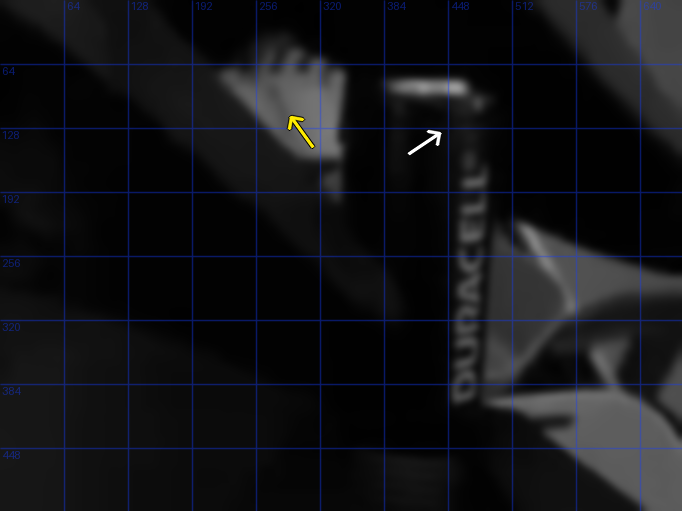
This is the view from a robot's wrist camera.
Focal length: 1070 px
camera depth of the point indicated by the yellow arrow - 752 mm.
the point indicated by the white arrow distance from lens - 96 mm.
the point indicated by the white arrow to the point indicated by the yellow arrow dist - 664 mm.
